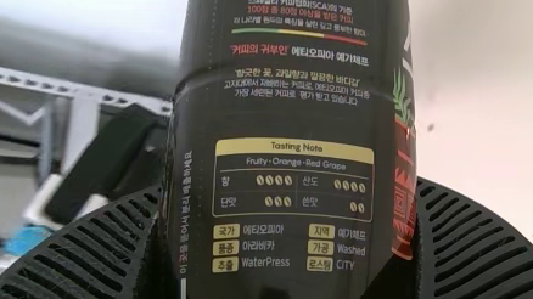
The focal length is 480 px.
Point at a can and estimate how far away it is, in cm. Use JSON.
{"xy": [286, 225], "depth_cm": 8.8}
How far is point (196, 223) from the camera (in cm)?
9.1
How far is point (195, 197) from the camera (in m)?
0.092
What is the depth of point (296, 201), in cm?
8.9
